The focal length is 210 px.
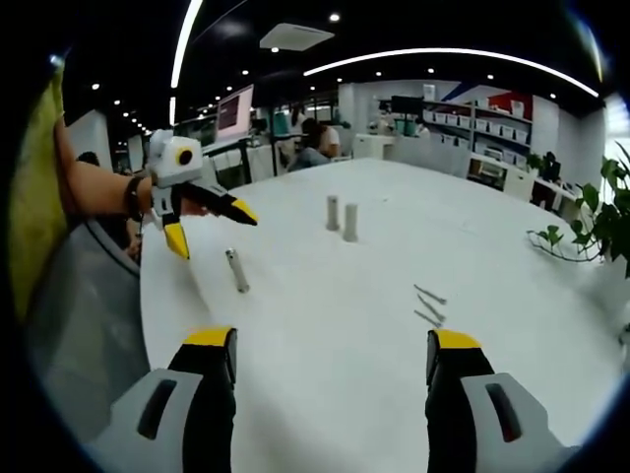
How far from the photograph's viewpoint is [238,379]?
0.155m

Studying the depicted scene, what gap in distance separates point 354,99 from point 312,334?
6367mm

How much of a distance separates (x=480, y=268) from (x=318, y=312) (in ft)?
0.906

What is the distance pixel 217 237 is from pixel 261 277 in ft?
0.598

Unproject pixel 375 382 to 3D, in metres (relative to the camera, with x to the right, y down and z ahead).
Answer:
(0.046, 0.130, 0.154)

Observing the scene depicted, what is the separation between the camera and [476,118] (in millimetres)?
3208

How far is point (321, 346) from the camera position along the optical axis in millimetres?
194

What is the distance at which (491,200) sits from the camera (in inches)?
22.65

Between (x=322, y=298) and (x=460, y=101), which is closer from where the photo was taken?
(x=322, y=298)

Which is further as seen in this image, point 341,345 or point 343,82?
point 343,82

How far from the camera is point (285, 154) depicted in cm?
238.0

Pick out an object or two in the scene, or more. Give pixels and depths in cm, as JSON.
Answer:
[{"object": "cotter pins", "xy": [428, 306], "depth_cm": 22.7}]

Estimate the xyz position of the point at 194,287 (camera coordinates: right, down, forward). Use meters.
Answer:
(-0.199, 0.071, 0.268)

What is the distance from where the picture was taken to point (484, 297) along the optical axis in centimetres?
22.4

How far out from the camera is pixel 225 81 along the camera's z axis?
3.666 meters

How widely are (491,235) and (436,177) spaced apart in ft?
1.719

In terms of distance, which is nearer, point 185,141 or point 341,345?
point 341,345

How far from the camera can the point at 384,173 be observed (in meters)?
0.814
